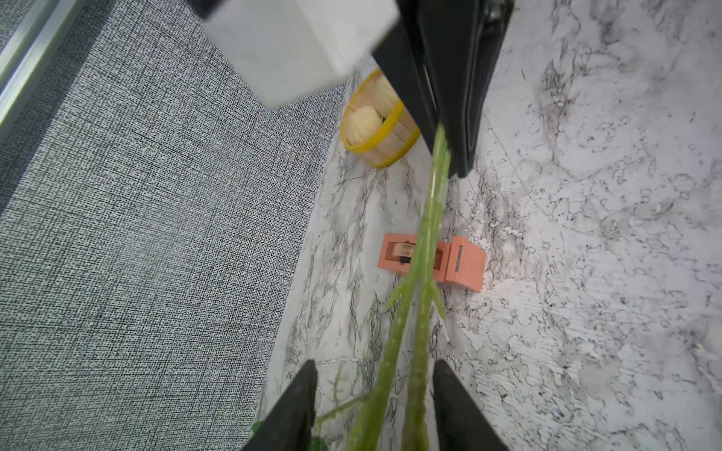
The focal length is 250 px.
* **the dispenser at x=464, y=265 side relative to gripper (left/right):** right
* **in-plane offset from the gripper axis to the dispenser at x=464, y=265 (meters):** 0.09 right / 0.05 down
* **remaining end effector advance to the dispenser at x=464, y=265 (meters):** 0.14
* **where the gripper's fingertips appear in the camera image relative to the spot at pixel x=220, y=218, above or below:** below
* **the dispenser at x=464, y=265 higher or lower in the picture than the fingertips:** higher
